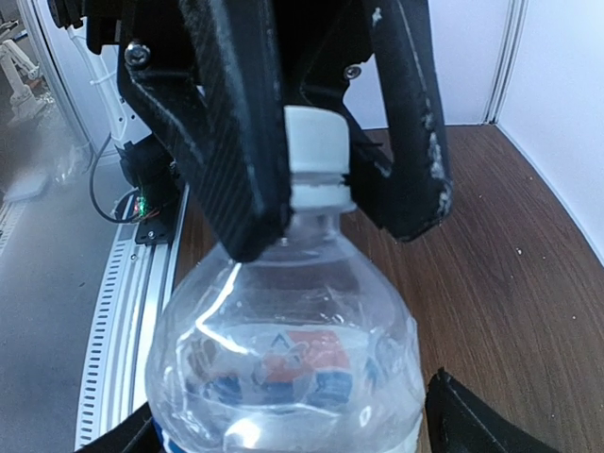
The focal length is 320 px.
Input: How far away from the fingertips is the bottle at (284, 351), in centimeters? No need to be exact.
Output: Around 6 centimeters.
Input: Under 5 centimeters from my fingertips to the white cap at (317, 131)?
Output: Nope.
